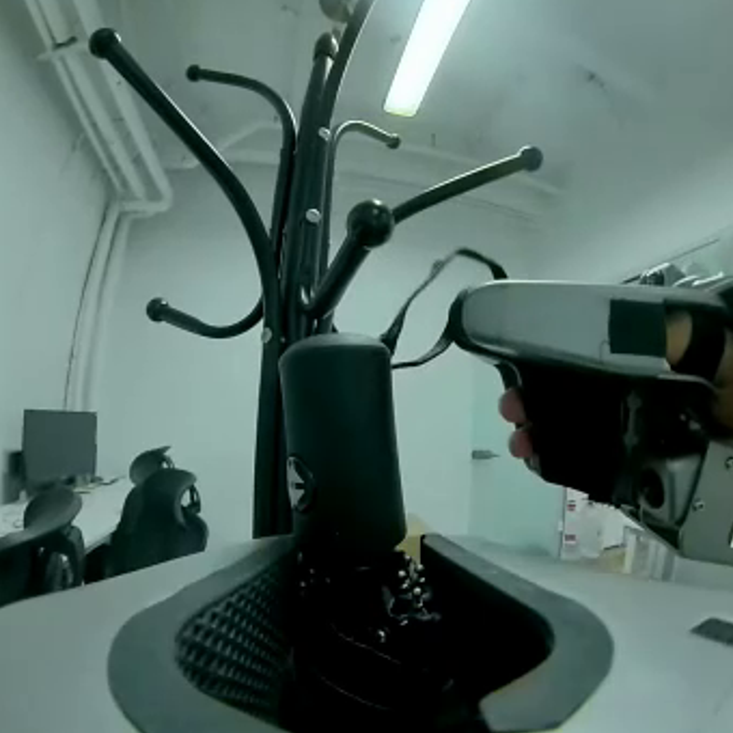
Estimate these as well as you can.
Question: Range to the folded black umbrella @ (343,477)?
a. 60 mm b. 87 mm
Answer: b.

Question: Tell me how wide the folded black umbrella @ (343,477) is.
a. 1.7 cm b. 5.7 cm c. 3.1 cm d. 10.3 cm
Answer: c.

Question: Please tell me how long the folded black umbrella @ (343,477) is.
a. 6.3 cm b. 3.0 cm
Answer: a.

